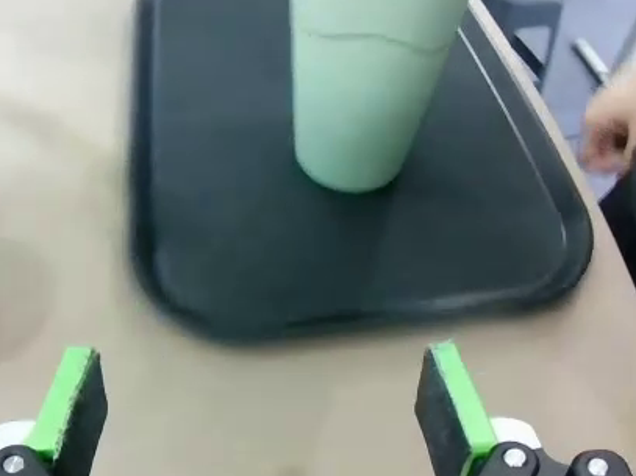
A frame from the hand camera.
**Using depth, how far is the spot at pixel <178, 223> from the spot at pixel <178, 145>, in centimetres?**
6 cm

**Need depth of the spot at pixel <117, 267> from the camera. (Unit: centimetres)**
29 cm

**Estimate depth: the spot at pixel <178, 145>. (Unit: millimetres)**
331 mm

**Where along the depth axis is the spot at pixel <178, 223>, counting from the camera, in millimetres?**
301 mm

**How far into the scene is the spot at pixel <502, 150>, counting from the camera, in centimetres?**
35 cm

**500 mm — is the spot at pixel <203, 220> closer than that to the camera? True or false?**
true

